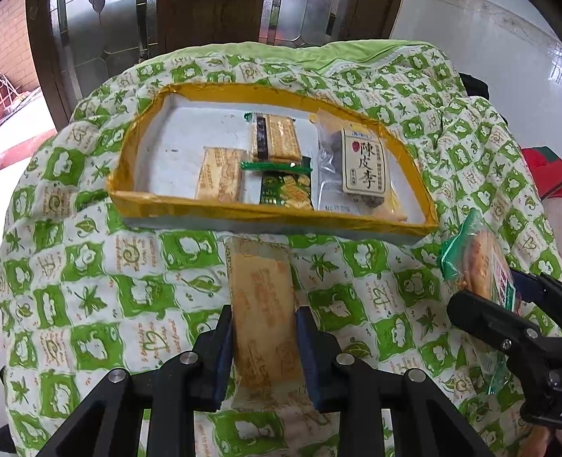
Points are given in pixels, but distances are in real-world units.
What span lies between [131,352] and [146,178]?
152 mm

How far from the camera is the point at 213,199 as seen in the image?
18.8 centimetres

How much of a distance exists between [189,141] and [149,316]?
18.3 cm

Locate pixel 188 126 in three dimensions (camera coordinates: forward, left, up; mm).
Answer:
(250, 105, 122)

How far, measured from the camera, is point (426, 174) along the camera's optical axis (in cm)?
28.4

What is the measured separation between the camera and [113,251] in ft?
0.49

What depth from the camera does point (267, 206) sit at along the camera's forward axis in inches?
6.23

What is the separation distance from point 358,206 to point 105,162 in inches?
9.67

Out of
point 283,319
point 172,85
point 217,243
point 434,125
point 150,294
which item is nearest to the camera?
point 283,319

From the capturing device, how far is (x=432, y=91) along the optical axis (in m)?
0.37

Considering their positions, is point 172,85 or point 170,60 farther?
point 170,60

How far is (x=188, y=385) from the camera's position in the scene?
2.45 inches

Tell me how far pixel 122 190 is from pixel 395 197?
0.26 meters

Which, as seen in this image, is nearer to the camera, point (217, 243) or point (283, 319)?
point (283, 319)

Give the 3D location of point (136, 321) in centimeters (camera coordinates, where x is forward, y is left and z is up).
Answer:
(14.0, 10.2, -6.4)

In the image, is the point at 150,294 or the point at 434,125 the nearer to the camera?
the point at 150,294

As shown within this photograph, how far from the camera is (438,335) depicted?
185 millimetres

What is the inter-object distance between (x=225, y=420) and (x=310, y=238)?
0.494 feet

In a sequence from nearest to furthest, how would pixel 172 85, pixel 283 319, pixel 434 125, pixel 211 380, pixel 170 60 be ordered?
1. pixel 211 380
2. pixel 283 319
3. pixel 172 85
4. pixel 170 60
5. pixel 434 125

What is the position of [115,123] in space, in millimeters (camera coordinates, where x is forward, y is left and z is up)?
(195, 173, 117)

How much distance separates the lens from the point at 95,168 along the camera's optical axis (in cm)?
18.3

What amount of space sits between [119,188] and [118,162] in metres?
0.02

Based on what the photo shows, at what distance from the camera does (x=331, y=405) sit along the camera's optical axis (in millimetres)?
61
